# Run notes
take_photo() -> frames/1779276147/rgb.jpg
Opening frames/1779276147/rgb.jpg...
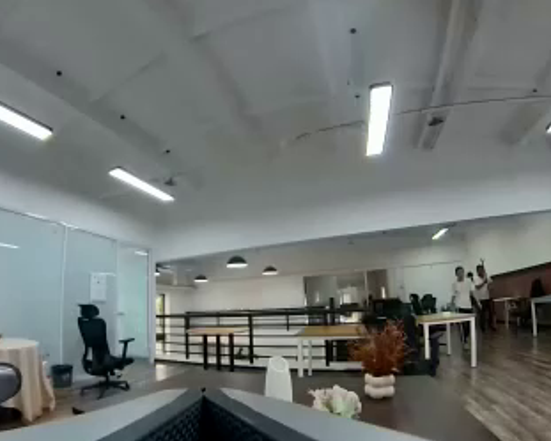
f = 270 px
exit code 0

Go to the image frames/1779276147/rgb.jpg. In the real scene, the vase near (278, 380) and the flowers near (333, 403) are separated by 19 cm, point to point.
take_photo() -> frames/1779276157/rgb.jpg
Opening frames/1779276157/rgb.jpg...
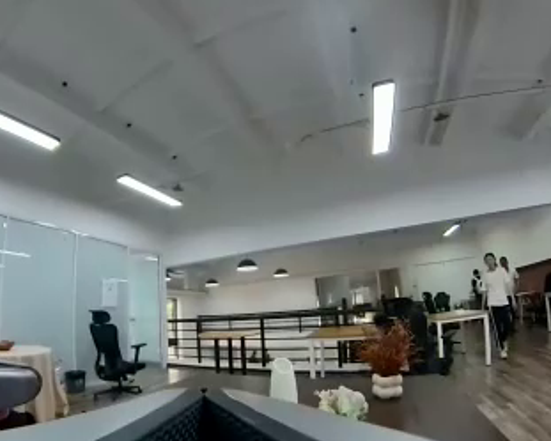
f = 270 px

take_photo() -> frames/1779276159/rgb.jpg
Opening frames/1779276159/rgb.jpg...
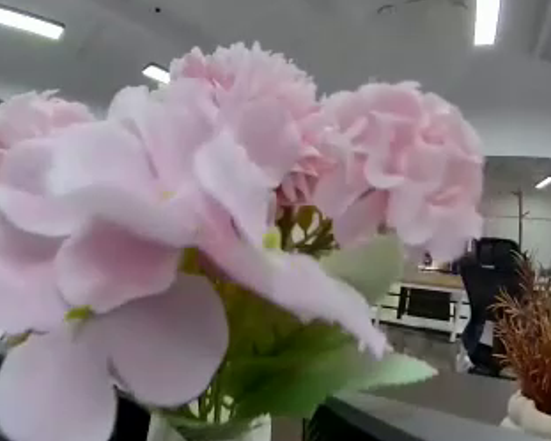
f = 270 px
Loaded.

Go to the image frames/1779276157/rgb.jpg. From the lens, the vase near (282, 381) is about 63 cm away.
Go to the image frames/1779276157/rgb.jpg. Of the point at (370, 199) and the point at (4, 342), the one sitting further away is the point at (370, 199).
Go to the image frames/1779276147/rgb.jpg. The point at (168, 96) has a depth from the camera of 305 cm.
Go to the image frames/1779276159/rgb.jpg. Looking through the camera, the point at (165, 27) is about 271 cm away.
